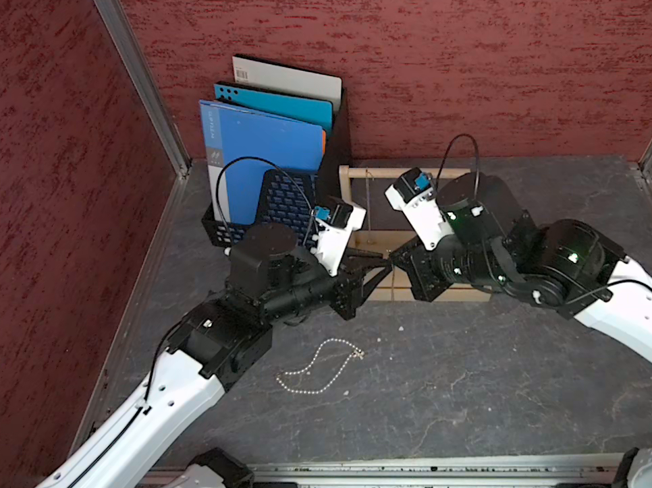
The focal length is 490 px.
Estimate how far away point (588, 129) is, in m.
1.197
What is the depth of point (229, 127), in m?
0.920
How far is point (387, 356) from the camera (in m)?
0.913
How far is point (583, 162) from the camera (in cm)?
123.3
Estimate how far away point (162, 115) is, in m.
1.125
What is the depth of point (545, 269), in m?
0.436
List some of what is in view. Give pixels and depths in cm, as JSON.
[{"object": "pearl bead necklace", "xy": [360, 353], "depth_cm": 91.3}, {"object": "white grey folder", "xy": [250, 73], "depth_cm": 101.3}]
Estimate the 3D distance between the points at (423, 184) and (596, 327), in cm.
23.0
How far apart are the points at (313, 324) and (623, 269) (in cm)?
65.2
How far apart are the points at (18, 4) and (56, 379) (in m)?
0.595
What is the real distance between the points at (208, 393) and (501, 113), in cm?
91.1
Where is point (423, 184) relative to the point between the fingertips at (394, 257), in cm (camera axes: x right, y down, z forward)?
3.3, -9.4, -11.0
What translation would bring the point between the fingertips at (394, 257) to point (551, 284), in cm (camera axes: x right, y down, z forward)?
14.0, 0.1, -22.7
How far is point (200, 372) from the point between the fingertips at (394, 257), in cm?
28.1
